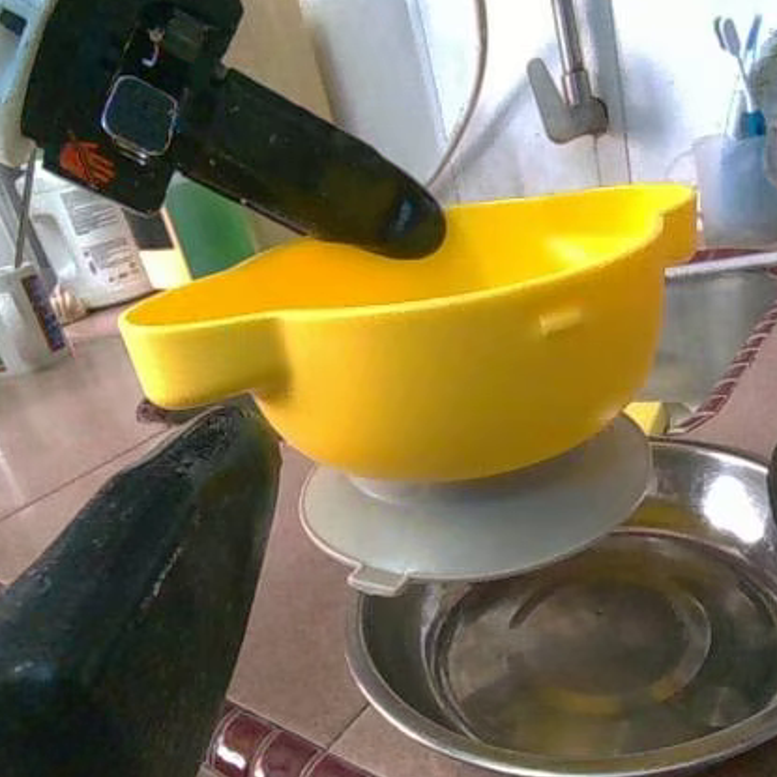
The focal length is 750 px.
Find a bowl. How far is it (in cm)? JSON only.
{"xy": [467, 362], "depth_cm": 14.0}
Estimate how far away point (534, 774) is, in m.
0.161
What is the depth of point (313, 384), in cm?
14.8
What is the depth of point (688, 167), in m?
0.612
